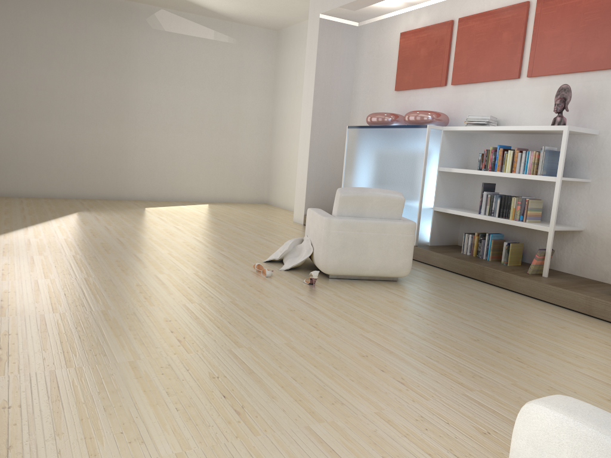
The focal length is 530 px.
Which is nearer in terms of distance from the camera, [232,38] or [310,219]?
[310,219]

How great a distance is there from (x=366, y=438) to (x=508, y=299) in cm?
295

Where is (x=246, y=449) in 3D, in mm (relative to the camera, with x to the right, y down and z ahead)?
(-223, 835, 2004)

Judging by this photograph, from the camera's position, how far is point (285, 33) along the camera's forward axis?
1059 cm

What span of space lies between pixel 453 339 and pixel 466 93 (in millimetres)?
3865

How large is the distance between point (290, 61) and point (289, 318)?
7822mm

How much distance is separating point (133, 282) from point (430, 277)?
2845mm

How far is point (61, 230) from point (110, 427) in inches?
188

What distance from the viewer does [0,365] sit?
2.55 m

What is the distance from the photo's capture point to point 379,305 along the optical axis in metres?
4.14

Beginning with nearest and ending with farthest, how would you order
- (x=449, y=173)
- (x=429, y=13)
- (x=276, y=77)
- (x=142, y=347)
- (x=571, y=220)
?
(x=142, y=347)
(x=571, y=220)
(x=449, y=173)
(x=429, y=13)
(x=276, y=77)

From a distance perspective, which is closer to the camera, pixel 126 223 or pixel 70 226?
pixel 70 226

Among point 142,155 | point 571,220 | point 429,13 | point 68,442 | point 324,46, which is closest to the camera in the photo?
point 68,442

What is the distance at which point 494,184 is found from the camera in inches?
226

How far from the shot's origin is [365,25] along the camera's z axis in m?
8.19

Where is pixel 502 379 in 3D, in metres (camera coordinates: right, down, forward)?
(1.06, 0.81, 2.86)

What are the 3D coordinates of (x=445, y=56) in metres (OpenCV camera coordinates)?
(1.76, -2.16, 6.64)

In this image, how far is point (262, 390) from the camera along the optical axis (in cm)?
250

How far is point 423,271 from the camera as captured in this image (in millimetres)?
5560

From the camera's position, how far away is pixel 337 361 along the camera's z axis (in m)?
2.93

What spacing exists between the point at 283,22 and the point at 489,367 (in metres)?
8.67

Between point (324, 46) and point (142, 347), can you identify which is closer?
point (142, 347)

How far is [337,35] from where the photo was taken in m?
8.20
